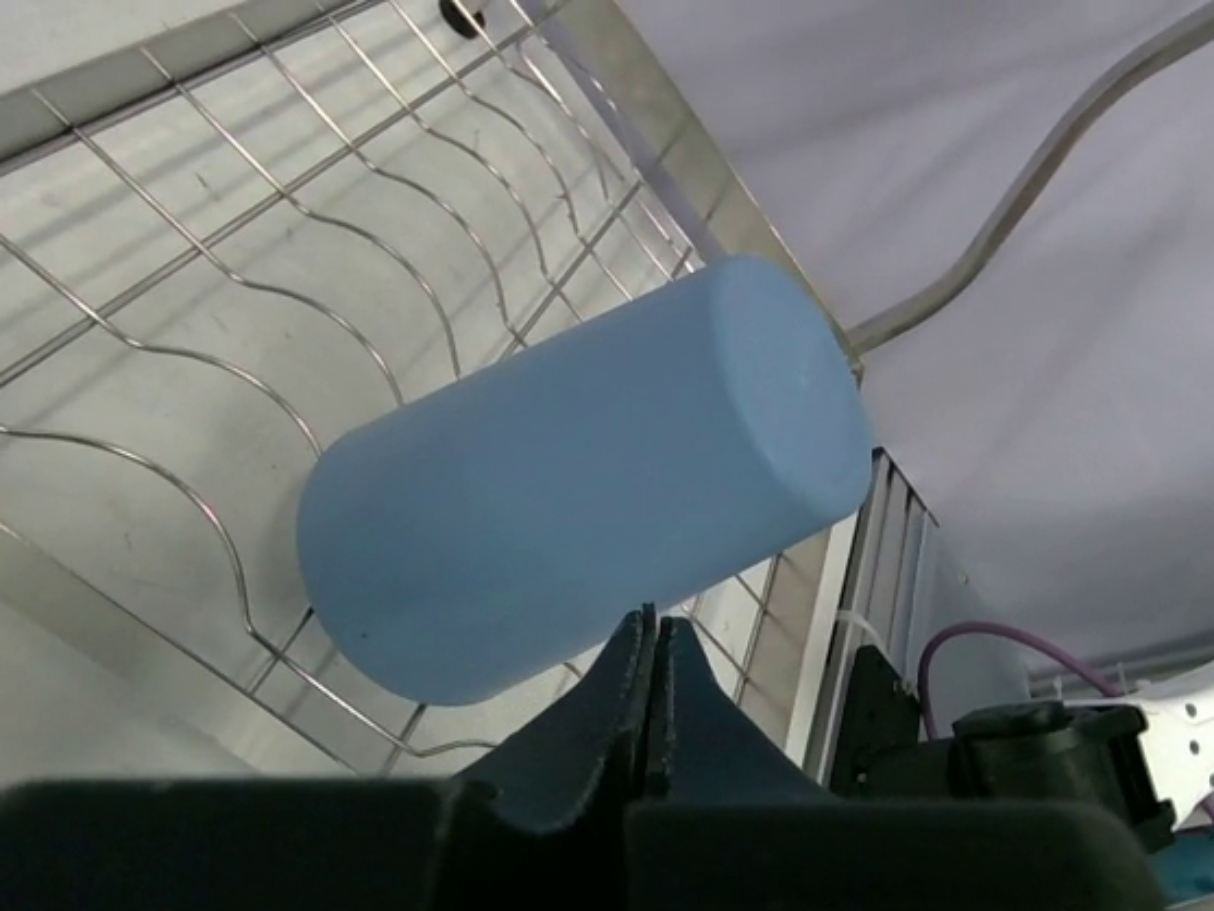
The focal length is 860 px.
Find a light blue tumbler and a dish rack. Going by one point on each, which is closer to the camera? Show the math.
Light blue tumbler: pixel (641, 456), depth ≈ 16.9 cm
Dish rack: pixel (288, 216), depth ≈ 31.5 cm
Compare the depths: 16.9 < 31.5
Closer to the camera: light blue tumbler
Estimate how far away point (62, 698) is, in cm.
21.3
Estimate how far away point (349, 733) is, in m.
0.270
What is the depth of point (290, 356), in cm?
29.7
